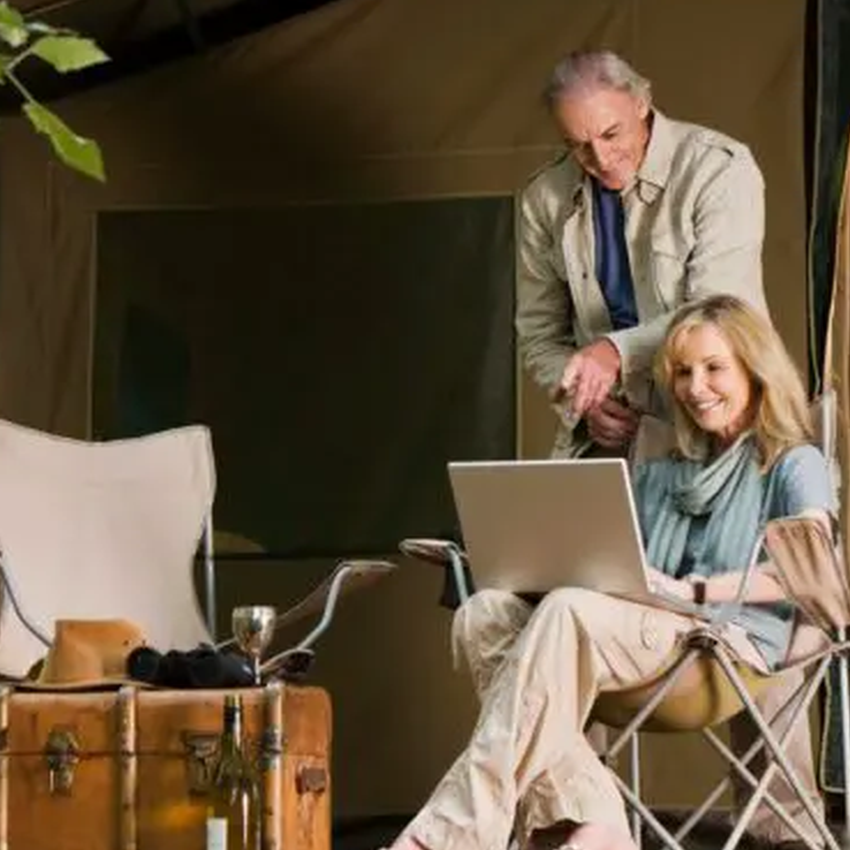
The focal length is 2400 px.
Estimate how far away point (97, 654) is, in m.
3.773
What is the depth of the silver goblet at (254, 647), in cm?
379.1
